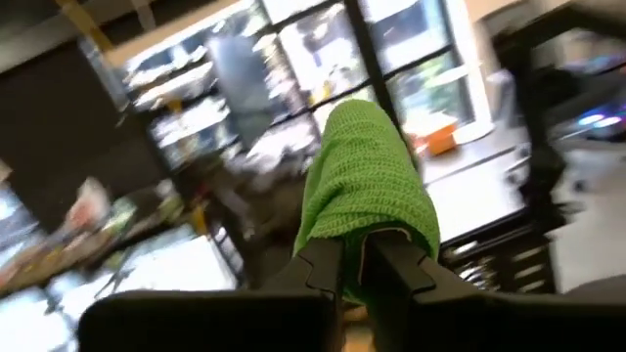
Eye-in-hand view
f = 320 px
Give me the range from the camera to the point at 567,263.
A. 2.44 m
B. 1.51 m
C. 0.93 m
=> B
how far between the point at 60,183 and the point at 567,263
A. 2.15 m
B. 4.24 m
=> B
Are the camera and the point at 60,183 separated by more than 1 m?
A. Yes
B. No
=> A
Camera-to-point at 435,58 range?
A. 10.52 m
B. 3.25 m
C. 5.85 m
=> B
Out of the point at 93,26 and the point at 469,242, which is closer in?
A. the point at 93,26
B. the point at 469,242
=> B
